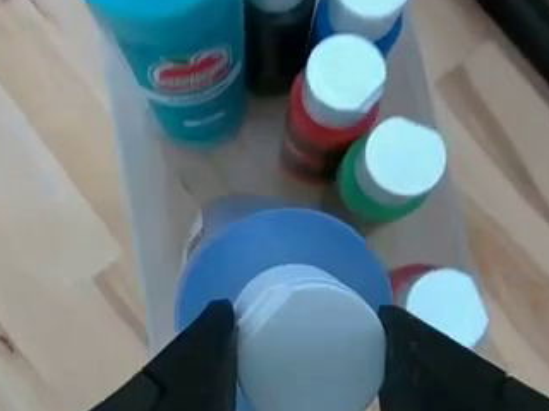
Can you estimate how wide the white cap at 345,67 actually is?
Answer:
Roughly 2.6 cm
